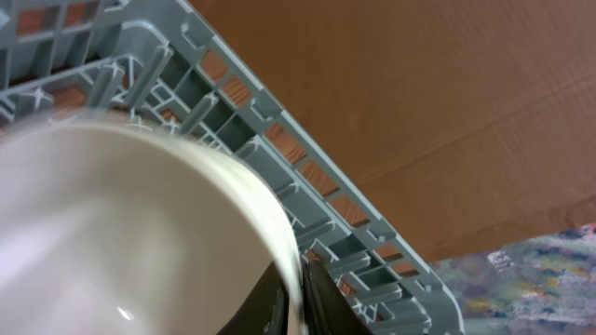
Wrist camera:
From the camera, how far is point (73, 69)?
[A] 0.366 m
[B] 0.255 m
[B] 0.255 m
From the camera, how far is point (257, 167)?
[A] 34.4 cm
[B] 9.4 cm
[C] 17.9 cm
[A] 34.4 cm
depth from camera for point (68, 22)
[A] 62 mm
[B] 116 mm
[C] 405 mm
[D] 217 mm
[D] 217 mm
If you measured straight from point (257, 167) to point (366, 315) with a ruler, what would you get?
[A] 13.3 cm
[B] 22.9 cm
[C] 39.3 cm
[B] 22.9 cm
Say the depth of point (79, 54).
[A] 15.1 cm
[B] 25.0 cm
[B] 25.0 cm
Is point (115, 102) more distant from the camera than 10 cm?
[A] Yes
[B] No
[A] Yes
